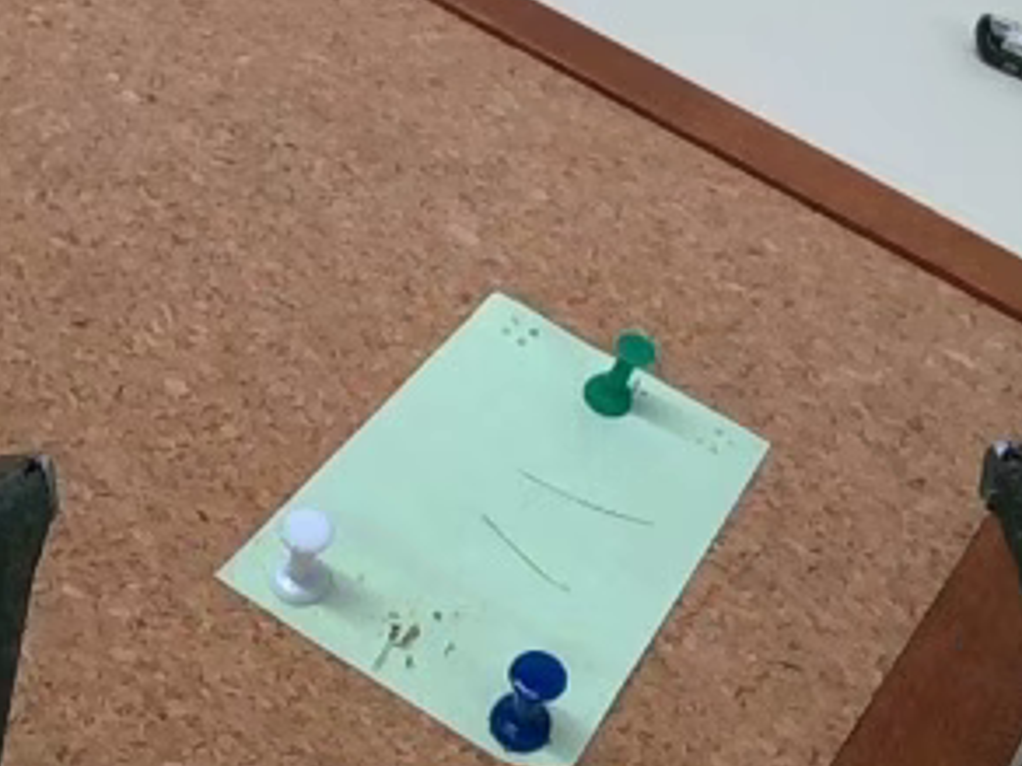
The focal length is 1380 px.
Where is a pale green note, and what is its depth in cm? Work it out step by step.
Pixel: (509, 519)
Endpoints: (359, 433), (664, 620)
Size in the image = √((664 - 359)² + (620 - 433)²) = 358 px
Real size ≈ 5.0 cm
Depth = focal length · real size / size in the image = 1380 · 5.0 / 358 = 19.3 cm
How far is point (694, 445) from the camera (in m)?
0.21
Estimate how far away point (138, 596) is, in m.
0.17
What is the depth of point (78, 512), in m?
0.18
